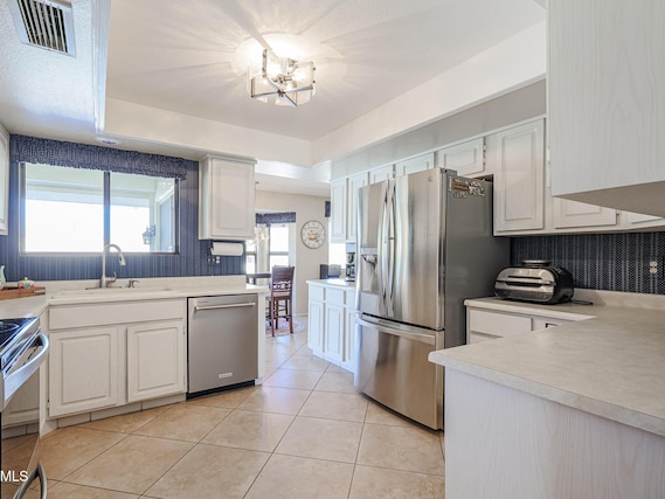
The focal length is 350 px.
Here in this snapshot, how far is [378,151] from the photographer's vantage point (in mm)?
3150

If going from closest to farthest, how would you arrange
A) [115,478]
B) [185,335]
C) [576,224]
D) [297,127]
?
[115,478] → [576,224] → [185,335] → [297,127]

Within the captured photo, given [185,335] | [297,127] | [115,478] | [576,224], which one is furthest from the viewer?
[297,127]

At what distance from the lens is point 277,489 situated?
173cm

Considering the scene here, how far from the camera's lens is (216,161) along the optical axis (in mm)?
3195

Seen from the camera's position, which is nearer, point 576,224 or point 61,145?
point 576,224

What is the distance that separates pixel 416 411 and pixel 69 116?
120 inches

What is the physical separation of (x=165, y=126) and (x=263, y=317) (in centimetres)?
184

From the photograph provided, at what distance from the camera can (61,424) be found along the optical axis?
2267 millimetres

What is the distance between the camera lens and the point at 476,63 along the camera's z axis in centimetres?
214

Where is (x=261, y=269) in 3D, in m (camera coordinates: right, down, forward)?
(-1.42, 0.39, 6.76)

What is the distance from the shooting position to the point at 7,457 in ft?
3.50

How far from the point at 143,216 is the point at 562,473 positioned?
11.3 feet

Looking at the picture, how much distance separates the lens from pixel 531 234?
252 cm

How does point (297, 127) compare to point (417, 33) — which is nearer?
point (417, 33)

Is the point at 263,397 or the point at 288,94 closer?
the point at 288,94

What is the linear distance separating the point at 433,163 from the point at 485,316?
140 centimetres

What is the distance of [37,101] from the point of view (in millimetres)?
1963

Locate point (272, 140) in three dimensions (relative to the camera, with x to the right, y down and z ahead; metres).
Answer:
(-0.60, -1.08, 3.41)

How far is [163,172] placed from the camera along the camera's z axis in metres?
3.16

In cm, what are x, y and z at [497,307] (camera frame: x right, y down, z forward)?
(105, 37, 225)

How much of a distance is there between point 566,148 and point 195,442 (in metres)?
2.41

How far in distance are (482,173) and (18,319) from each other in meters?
3.00
